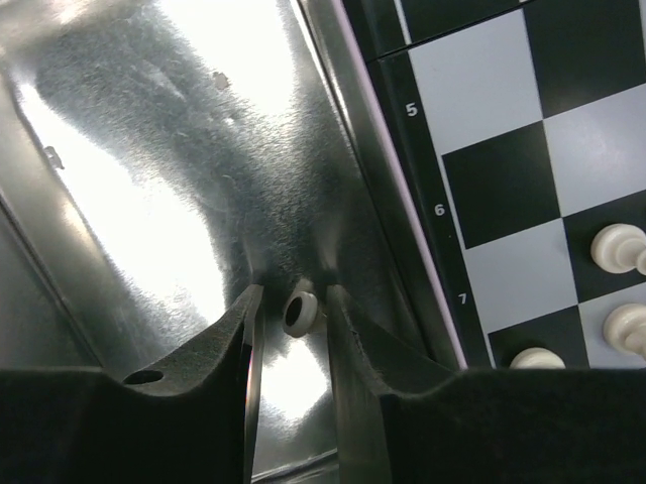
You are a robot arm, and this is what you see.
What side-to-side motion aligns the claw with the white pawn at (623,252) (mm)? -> 101 to the right
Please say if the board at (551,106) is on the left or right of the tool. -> right
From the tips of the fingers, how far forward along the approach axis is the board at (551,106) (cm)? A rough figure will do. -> 3
